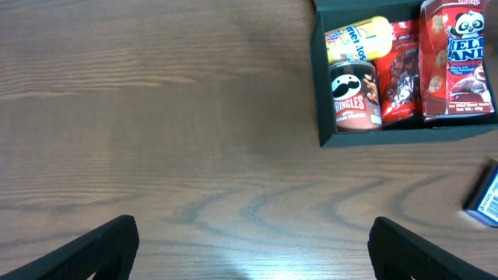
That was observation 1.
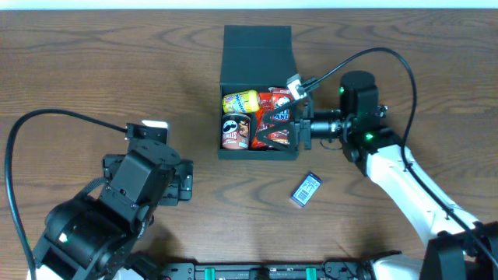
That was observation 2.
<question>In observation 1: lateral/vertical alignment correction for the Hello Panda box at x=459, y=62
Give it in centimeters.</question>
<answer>right by 24.1 cm and up by 2.6 cm</answer>
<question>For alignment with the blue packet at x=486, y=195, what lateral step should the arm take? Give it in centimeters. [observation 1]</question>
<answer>right by 31.1 cm</answer>
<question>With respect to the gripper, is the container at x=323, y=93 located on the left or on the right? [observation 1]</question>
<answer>right</answer>
